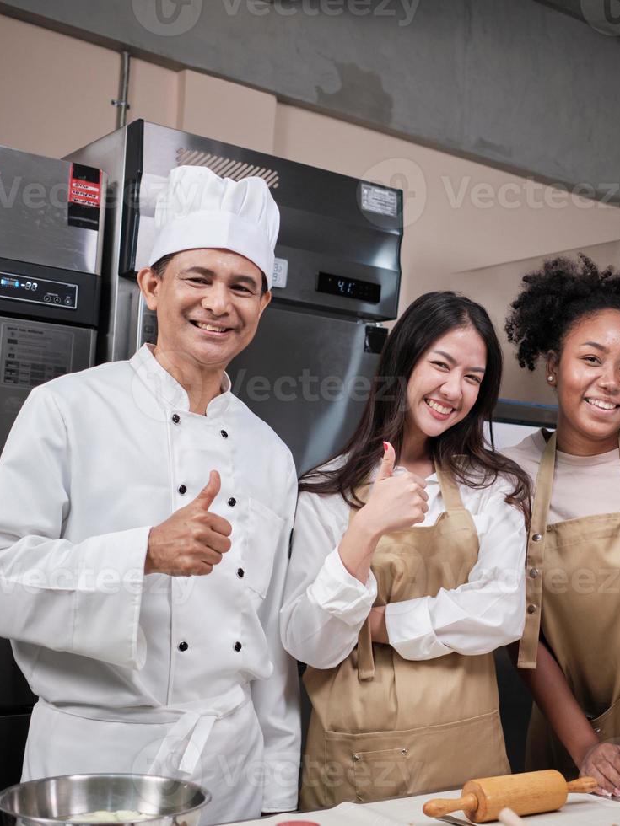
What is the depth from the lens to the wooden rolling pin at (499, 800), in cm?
130.9
